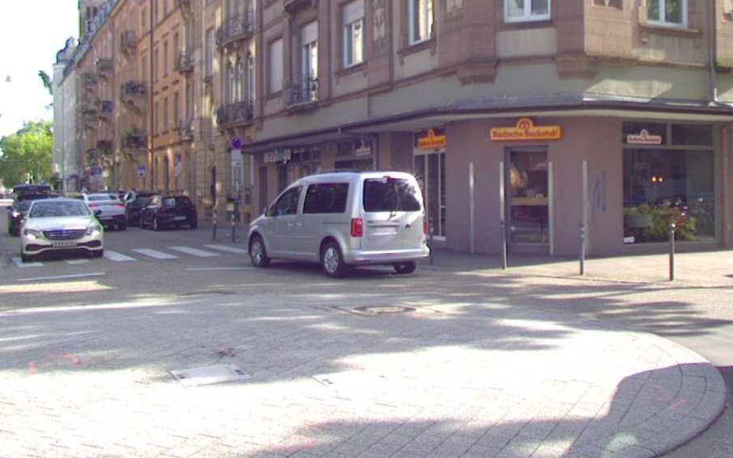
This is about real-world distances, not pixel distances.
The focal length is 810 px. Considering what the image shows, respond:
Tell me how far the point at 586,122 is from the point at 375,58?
23.4 feet

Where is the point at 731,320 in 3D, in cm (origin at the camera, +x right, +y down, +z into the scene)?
(402, 97, 902)

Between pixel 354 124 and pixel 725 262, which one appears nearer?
pixel 725 262

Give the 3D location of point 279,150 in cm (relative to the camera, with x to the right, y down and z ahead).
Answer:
(-305, -267, 2815)

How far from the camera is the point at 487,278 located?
1379 centimetres

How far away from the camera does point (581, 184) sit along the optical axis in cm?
1737

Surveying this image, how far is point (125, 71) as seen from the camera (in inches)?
2414

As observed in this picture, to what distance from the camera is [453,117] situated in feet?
58.7

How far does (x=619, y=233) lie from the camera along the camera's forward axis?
58.1 ft

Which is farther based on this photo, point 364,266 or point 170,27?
point 170,27

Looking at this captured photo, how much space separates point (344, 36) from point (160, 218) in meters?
11.8

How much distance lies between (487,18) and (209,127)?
80.0 feet

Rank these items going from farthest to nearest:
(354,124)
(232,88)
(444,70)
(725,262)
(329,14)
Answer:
(232,88) → (329,14) → (354,124) → (444,70) → (725,262)

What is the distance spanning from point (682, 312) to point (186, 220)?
25.4 m

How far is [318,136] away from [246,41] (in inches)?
456

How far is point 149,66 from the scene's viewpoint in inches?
2037

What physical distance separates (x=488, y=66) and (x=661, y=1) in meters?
4.51

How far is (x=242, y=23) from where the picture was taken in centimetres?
3390

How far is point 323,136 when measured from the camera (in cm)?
2347

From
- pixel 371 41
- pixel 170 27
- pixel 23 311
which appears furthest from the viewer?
pixel 170 27

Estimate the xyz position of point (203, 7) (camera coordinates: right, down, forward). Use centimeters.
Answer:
(-810, -1071, 3969)

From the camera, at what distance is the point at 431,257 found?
13.5 metres

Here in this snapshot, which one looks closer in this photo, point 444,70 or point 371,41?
point 444,70
